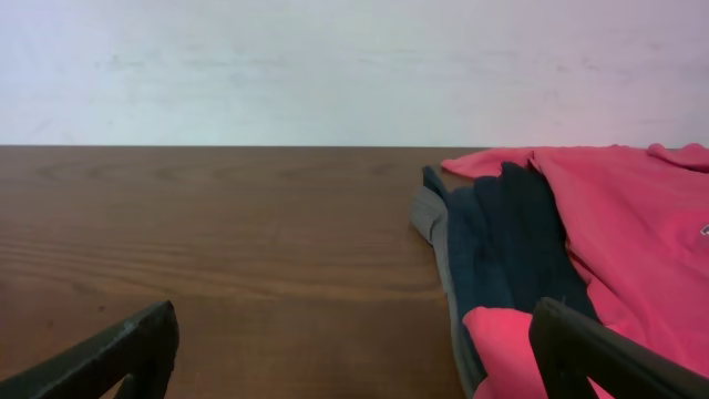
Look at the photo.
<question>fingers to the navy garment at (510,239) how far
Options: 127.6 cm | 30.7 cm | 62.6 cm | 15.1 cm</question>
<answer>30.7 cm</answer>
